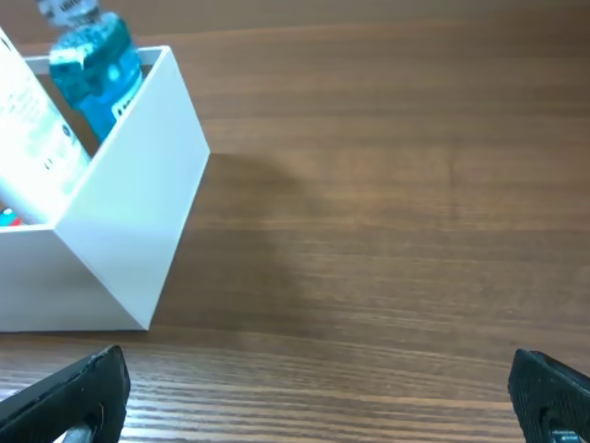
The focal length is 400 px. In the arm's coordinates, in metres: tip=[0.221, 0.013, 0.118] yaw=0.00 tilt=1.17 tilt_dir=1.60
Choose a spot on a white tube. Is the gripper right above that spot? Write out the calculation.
White tube: at (6, 134)
Going straight down, the gripper lands: below the image
Offset right in the image ≈ -0.151 m
Offset up in the image ≈ 0.113 m
Image right, in the arm's axes = (cos(yaw), sin(yaw)) = (cos(0.00), sin(0.00)) = (1.000, 0.000)
Image up, in the arm's axes = (-sin(yaw), cos(yaw)) = (0.000, 1.000)
Move = offset right * image right + offset up * image up = -0.151 * (1.000, 0.000) + 0.113 * (0.000, 1.000) = (-0.151, 0.113) m
Target = tip + move = (0.221, 0.013) + (-0.151, 0.113) = (0.070, 0.126) m
Distance to move = sqrt((-0.151)^2 + 0.113^2) = 0.189 m
Lined up (within 0.02 m)? 0.189 >= 0.02, so no
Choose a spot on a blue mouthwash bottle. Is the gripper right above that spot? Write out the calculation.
Blue mouthwash bottle: at (94, 57)
Going straight down, the gripper lands: below the image
Offset right in the image ≈ -0.141 m
Offset up in the image ≈ 0.188 m
Image right, in the arm's axes = (cos(yaw), sin(yaw)) = (cos(0.00), sin(0.00)) = (1.000, 0.000)
Image up, in the arm's axes = (-sin(yaw), cos(yaw)) = (0.000, 1.000)
Move = offset right * image right + offset up * image up = -0.141 * (1.000, 0.000) + 0.188 * (0.000, 1.000) = (-0.141, 0.188) m
Target = tip + move = (0.221, 0.013) + (-0.141, 0.188) = (0.080, 0.201) m
Distance to move = sqrt((-0.141)^2 + 0.188^2) = 0.235 m
Lined up (within 0.02 m)? 0.235 >= 0.02, so no
